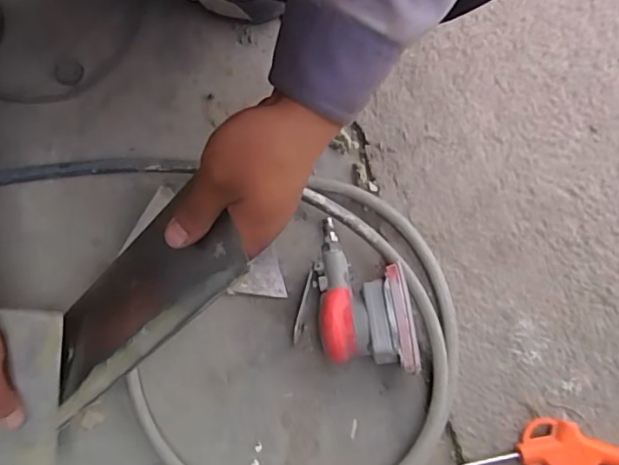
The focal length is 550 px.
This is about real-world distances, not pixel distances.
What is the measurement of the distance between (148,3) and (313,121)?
41.0cm

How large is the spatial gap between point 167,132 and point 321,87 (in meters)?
0.321

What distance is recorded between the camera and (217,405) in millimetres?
534

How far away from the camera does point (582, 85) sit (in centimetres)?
65.1

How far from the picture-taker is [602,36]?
0.667 m

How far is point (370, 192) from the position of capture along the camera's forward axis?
0.605 metres

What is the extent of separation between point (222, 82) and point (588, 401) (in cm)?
51.3

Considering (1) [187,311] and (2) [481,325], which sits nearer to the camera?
(1) [187,311]

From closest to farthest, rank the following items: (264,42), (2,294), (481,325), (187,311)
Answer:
(187,311)
(2,294)
(481,325)
(264,42)

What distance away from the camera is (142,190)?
0.572 m

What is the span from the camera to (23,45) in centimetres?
60.6

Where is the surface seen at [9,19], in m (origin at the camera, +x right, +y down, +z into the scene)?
(-0.346, -0.245, 0.611)

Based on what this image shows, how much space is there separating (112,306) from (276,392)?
7.92 inches

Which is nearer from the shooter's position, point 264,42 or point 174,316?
point 174,316

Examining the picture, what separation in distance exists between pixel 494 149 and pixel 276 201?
0.371 meters

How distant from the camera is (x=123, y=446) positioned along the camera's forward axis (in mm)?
517

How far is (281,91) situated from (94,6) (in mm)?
401

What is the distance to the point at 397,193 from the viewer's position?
60.7cm

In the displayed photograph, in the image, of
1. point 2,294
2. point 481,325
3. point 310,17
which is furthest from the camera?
point 481,325

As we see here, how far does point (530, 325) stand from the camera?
0.581m

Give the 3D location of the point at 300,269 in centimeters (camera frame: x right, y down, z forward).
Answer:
(-1.1, 3.9, 57.5)

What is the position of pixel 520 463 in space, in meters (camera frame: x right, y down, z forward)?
(0.202, 0.224, 0.537)

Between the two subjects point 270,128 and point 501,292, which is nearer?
point 270,128
